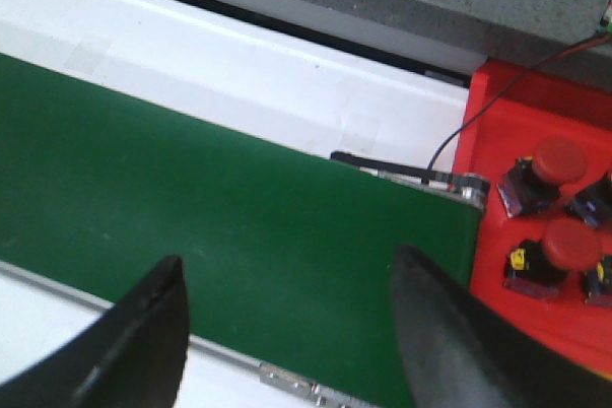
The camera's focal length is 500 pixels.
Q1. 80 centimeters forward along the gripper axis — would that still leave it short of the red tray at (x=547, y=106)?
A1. No.

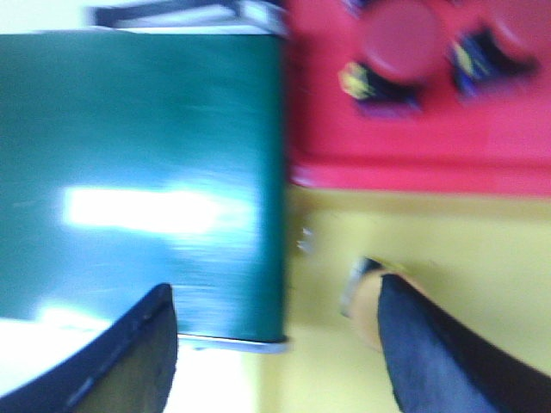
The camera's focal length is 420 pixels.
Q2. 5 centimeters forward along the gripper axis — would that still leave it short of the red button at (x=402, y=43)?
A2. Yes.

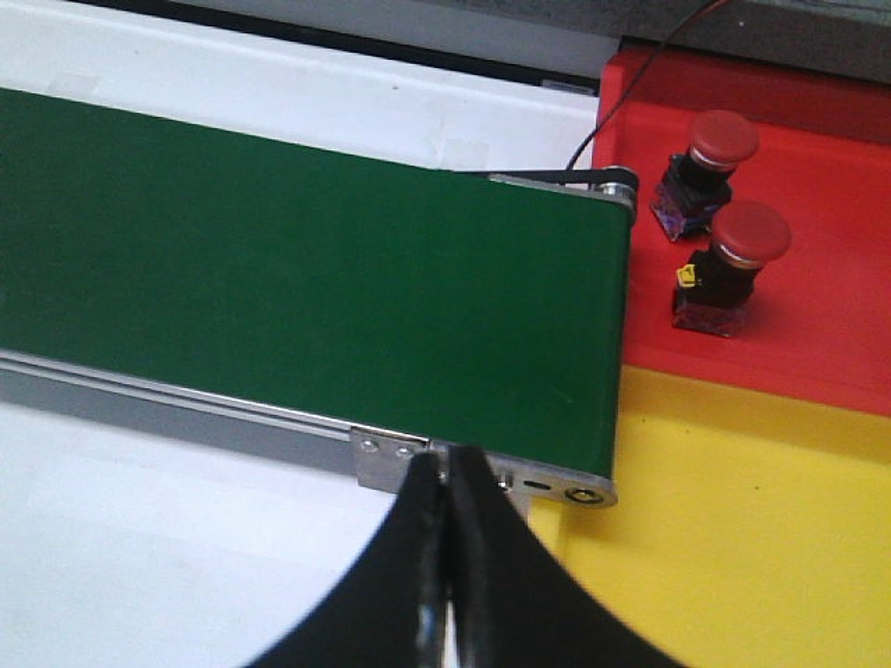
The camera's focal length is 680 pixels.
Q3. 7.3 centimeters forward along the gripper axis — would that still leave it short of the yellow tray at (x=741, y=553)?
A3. Yes.

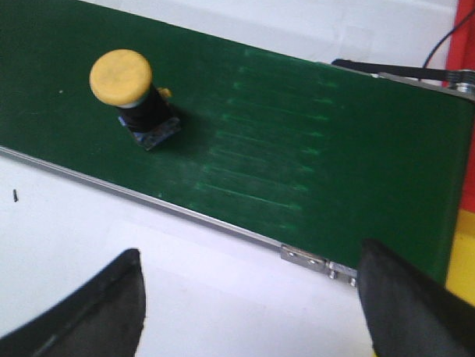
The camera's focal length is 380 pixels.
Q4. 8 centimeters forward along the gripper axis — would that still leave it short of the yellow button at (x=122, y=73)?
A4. Yes.

